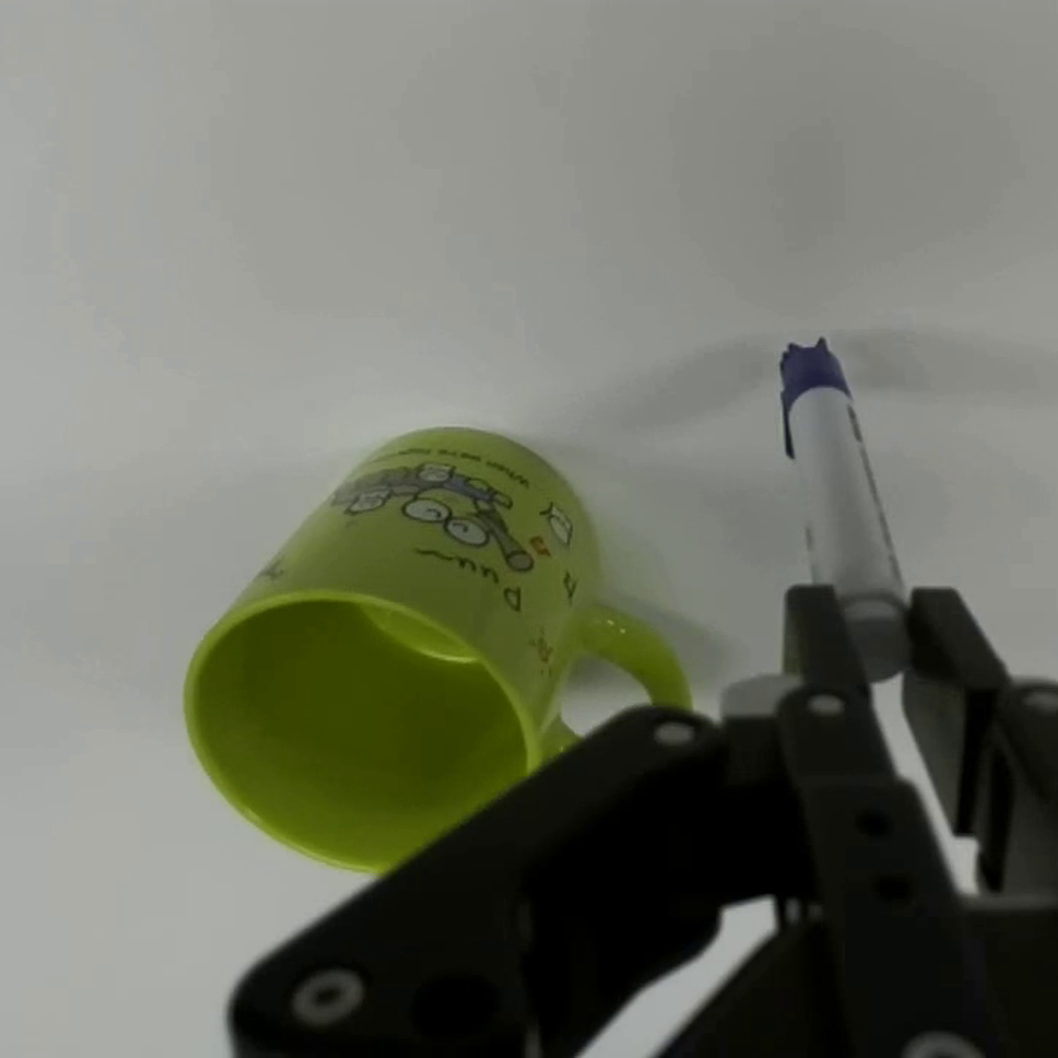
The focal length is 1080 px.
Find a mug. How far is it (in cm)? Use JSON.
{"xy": [382, 663], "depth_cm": 33.8}
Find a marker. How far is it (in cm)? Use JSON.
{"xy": [847, 526], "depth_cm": 19.0}
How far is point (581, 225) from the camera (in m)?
0.298
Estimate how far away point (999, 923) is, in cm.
9.4
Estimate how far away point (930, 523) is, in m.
0.333
